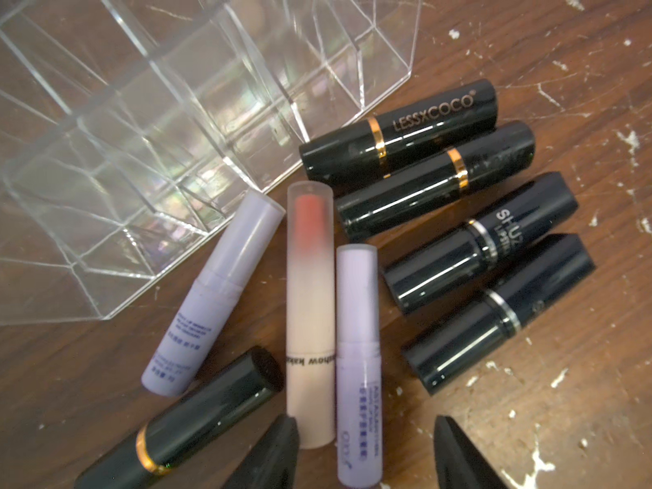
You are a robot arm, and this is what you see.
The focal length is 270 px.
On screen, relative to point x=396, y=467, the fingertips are higher.
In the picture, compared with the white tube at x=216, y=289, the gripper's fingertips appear lower.
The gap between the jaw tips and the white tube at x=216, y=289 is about 71 mm.
